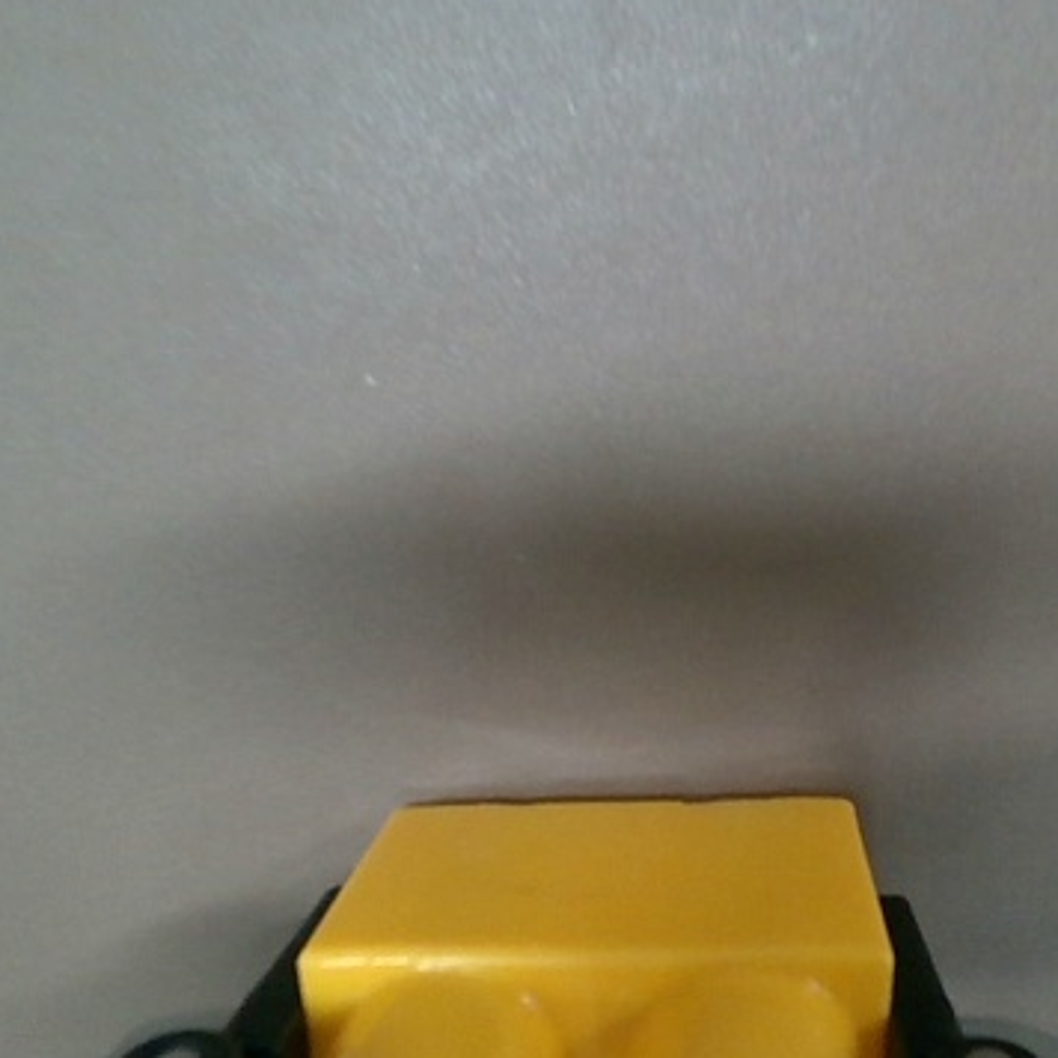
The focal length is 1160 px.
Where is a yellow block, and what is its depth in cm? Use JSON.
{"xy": [578, 1003], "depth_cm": 11.9}
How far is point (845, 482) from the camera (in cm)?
15.0
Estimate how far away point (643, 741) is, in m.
0.155
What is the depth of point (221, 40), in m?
0.140
